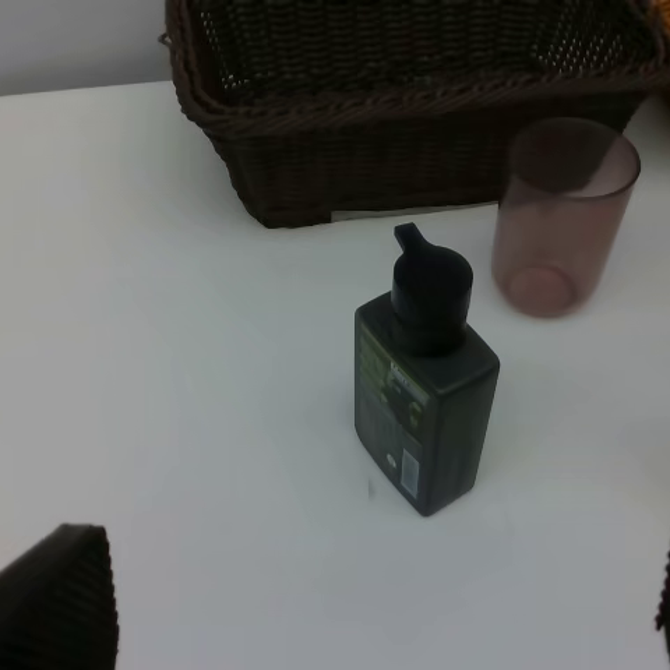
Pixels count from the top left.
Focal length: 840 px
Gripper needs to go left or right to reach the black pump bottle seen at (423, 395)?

right

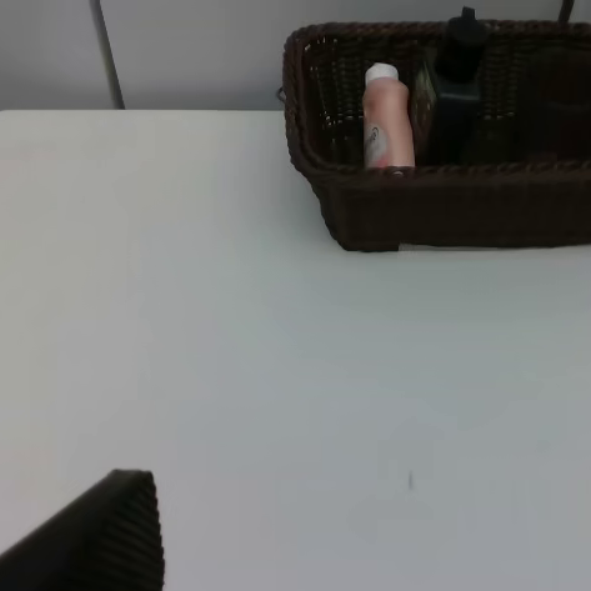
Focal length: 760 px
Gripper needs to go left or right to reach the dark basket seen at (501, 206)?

right

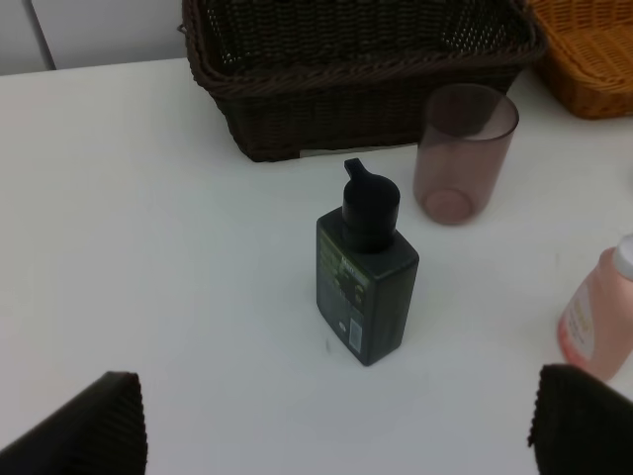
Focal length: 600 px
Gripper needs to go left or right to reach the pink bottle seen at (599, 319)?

right

